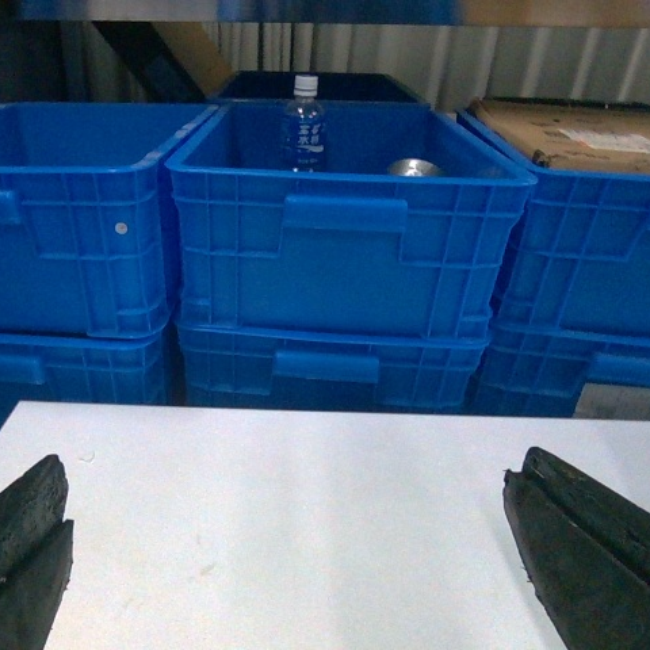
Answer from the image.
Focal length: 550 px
Should the TCP slide left or right to align with the blue box at (x=347, y=249)?
A: left
B: right
Answer:
B
Distance from the jaw tips to the blue box at (x=347, y=249) along the approach axis?
A: 0.389 m
B: 0.172 m
C: 0.259 m
D: 0.114 m
Answer:
A
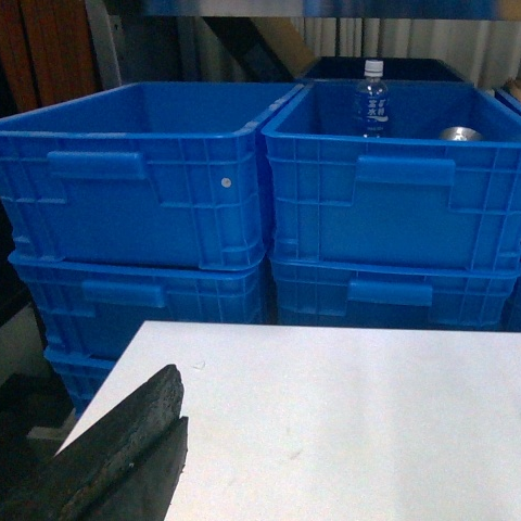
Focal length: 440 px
Should the TCP slide left or right to align with the blue box at (x=411, y=200)?
A: right
B: left
Answer:
A
Distance from the jaw tips to the blue box at (x=411, y=200) along the approach axis?
A: 2.721 m
B: 0.746 m
C: 1.425 m
D: 0.390 m
Answer:
D
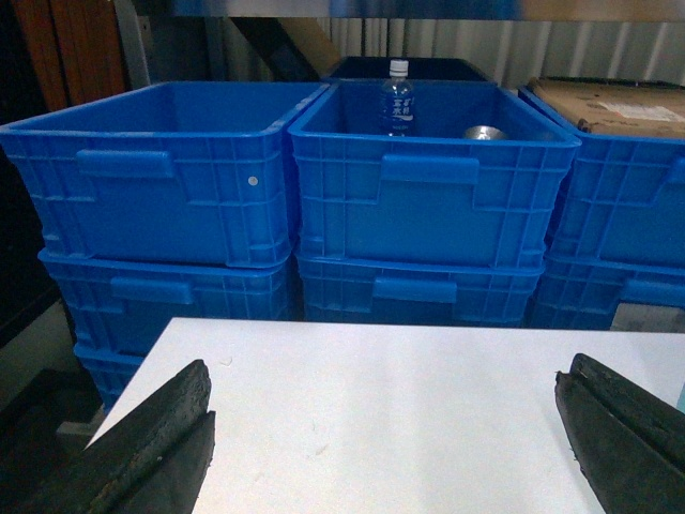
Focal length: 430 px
Should the TCP slide left or right to align with the blue box at (x=436, y=197)?
A: right
B: left
Answer:
A
Distance from the jaw tips to the blue box at (x=436, y=197) along the approach axis?
A: 0.197 m
B: 0.389 m
Answer:
B
